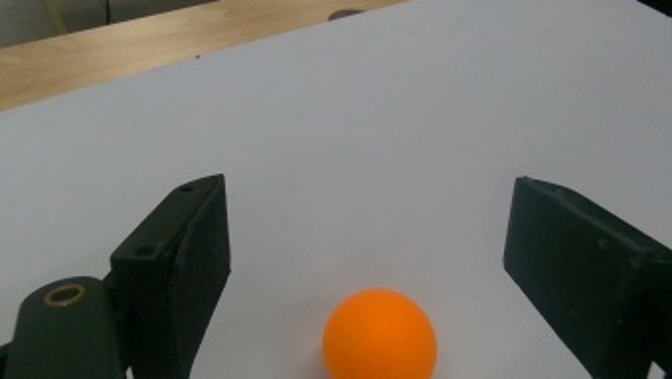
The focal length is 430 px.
Looking at point column 113, row 38 and point column 291, row 251, what sits nearer the lens is point column 291, row 251.
Point column 491, row 97 has a depth from the camera of 291 millimetres.
The distance from the camera to point column 44, row 227 comes out to 191 millimetres.
Measured from the camera, point column 491, row 172 is 244 millimetres away.
From point column 44, row 227 to point column 291, row 251 it is 114 millimetres.
Measured in 3D, the distance from point column 491, row 97 to point column 651, row 48 is 174 millimetres.
